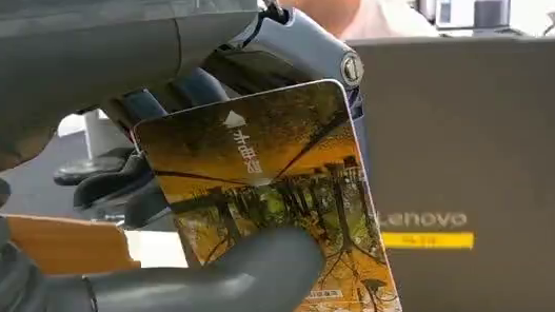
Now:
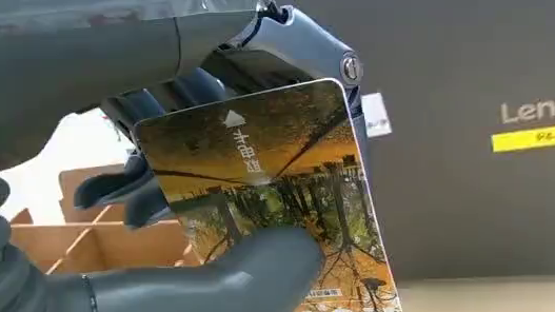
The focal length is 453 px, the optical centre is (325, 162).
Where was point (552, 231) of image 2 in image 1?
out of view
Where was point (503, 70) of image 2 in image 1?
[399, 183]
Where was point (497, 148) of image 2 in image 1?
[386, 243]
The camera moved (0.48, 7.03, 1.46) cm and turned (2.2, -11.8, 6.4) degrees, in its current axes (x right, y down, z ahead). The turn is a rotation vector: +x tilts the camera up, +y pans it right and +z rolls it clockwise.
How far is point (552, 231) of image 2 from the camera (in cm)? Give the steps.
Match in image 1: out of view, so can't triangulate
Depth by eye ≈ 31.0 cm
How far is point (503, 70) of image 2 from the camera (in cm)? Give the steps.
Match in image 1: (399, 183)
Lens distortion: small
Without the rotation = (399, 183) rotated by (-2.2, 11.8, -6.4) degrees = (503, 188)
Shift in y = 188 − 70 = 118 px
Pixels from centre = 188 − 162 = 26 px
Depth = (focal length × move down − pixels from centre × move ahead) / shift = (453 × 7.03 − 26 × 1.46) / 118 = (3184.59 − 37.96) / 118 = 3146.63 / 118 = 26.7 cm
